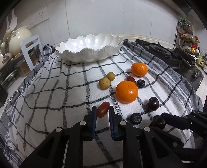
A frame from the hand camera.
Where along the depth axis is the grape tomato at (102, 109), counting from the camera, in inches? roughly 4.5 inches
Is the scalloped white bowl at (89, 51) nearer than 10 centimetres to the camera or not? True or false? false
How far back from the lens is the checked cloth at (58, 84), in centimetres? roughly 19.9 centimetres
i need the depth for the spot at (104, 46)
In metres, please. roughly 0.363 metres
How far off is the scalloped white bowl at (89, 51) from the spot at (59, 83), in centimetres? roughly 12.0 centimetres
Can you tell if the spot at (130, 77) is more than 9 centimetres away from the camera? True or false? true
